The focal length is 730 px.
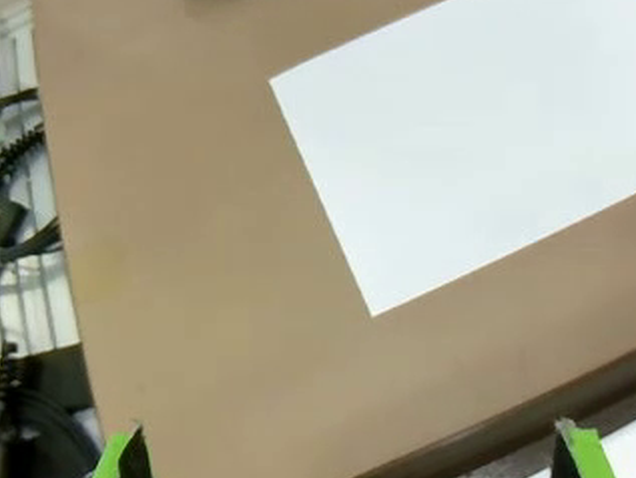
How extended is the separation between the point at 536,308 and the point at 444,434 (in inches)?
3.70

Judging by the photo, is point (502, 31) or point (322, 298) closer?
point (322, 298)

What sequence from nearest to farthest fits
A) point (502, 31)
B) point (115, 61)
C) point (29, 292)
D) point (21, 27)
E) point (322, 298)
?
point (322, 298), point (502, 31), point (115, 61), point (29, 292), point (21, 27)

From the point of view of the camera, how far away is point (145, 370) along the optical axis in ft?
1.538

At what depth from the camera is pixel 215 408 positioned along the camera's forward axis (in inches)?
17.56

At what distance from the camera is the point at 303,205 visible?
49.0 centimetres

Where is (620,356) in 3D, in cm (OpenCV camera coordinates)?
(16.9, 6.6, 37.6)

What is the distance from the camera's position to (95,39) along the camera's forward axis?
617 millimetres

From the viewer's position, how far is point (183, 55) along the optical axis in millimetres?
578

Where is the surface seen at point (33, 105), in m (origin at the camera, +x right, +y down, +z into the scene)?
(-0.334, -0.155, 0.793)

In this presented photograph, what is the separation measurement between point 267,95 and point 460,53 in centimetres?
14.7

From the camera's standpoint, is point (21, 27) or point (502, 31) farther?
point (21, 27)

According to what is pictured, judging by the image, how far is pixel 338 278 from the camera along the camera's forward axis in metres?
0.462

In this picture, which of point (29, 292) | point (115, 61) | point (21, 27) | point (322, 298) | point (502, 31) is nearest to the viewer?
point (322, 298)

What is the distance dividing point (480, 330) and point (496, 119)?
15.0 centimetres

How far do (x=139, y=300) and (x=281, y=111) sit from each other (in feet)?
0.561

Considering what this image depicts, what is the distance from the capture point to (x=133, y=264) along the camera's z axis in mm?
506

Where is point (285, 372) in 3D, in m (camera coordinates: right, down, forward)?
(-0.020, 0.083, 0.444)

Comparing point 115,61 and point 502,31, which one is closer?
point 502,31

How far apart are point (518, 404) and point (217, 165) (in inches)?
10.64

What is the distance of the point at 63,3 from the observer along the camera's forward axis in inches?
25.67

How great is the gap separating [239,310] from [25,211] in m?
0.384

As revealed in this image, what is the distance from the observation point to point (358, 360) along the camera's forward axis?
1.431ft
